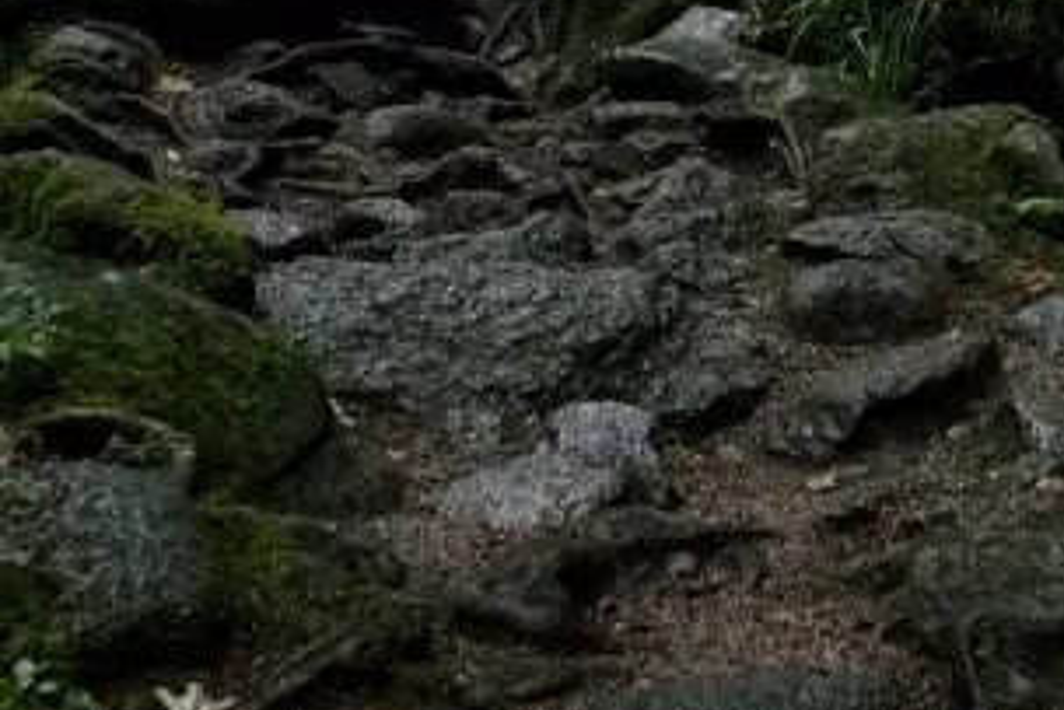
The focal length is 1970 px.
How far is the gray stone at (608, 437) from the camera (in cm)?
466.8
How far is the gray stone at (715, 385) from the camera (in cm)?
496.9
